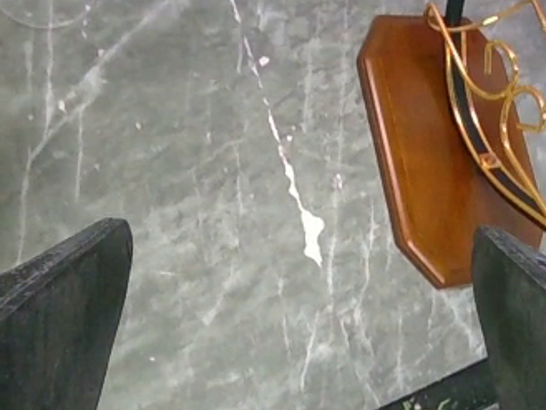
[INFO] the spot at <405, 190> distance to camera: 46.8 centimetres.
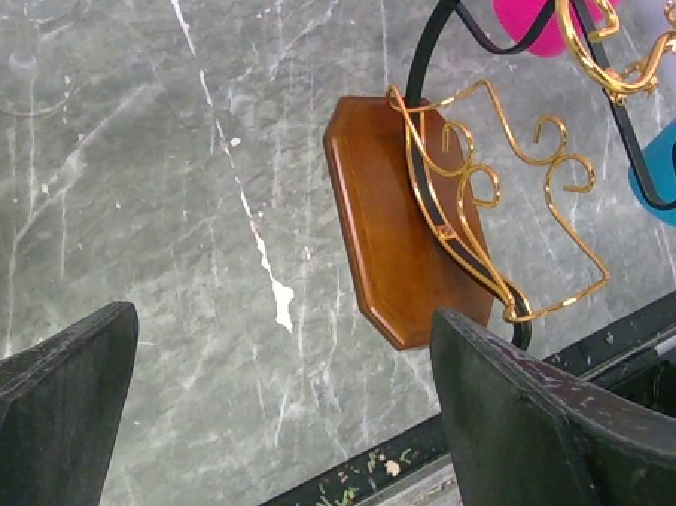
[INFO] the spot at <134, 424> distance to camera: 36.6 centimetres.
